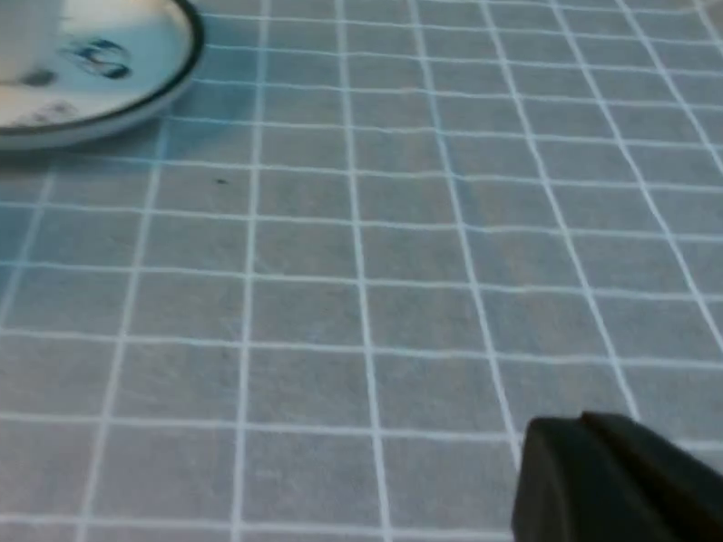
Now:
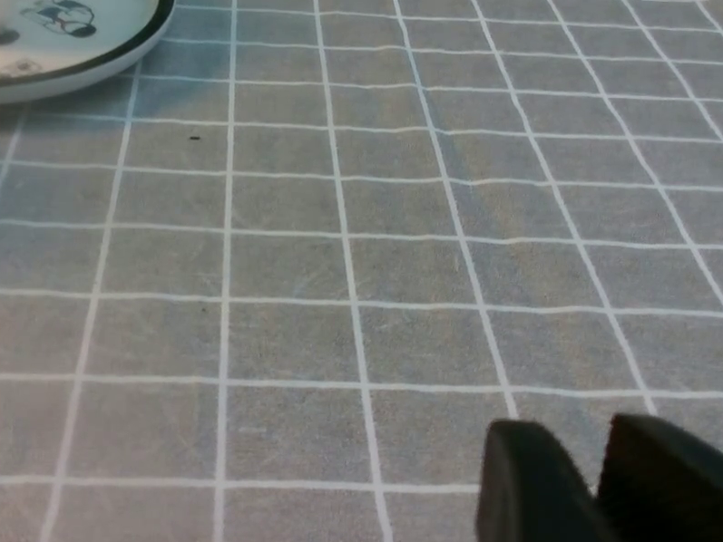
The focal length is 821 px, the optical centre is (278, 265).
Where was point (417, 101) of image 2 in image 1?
[436, 146]
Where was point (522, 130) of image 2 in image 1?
[537, 177]
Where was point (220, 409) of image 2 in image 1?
[238, 453]
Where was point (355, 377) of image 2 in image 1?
[367, 423]
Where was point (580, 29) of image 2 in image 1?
[600, 72]
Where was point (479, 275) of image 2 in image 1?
[490, 323]
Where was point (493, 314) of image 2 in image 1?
[502, 362]
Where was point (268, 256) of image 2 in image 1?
[287, 302]
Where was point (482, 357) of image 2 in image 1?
[490, 405]
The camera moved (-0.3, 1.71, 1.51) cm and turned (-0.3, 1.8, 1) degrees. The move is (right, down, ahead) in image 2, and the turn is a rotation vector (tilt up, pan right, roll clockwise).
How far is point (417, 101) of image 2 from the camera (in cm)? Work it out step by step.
Same point in image 1: (436, 146)
Lens distortion: small
Corrected for the turn = (436, 146) rotated by (0.3, -1.8, -1) degrees = (407, 140)
Disparity in y = 140 - 101 = 39 px
Pixels from centre = 140 - 265 = -125 px
Depth = (focal length * move down - pixels from centre * move ahead) / disparity = (821 * 1.71 - (-125) * 1.51) / 39 = (1403.91 - (-188.75)) / 39 = 1592.66 / 39 = 40.8 cm
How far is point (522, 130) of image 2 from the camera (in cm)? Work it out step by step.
Same point in image 1: (537, 177)
Lens distortion: small
Corrected for the turn = (537, 177) rotated by (0.3, -1.8, -1) degrees = (507, 169)
Disparity in y = 169 - 130 = 39 px
Pixels from centre = 169 - 265 = -96 px
Depth = (focal length * move down - pixels from centre * move ahead) / disparity = (821 * 1.71 - (-96) * 1.51) / 39 = (1403.91 - (-144.96)) / 39 = 1548.87 / 39 = 39.7 cm
